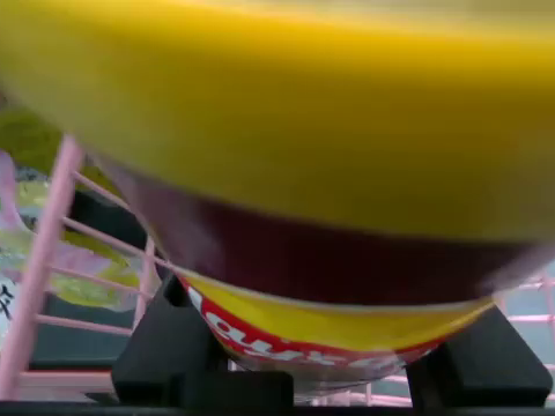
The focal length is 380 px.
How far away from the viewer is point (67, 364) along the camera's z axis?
1.192 feet

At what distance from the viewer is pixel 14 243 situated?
0.789ft

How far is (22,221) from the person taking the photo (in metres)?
0.214

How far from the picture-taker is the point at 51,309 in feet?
1.285

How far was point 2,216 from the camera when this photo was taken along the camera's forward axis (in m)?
0.218

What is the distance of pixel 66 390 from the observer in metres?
0.367

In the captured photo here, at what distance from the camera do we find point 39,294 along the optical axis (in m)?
0.136

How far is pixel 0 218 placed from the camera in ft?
0.727

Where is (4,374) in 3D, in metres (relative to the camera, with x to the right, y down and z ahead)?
(-0.089, 0.055, 0.122)

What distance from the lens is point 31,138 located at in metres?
0.295
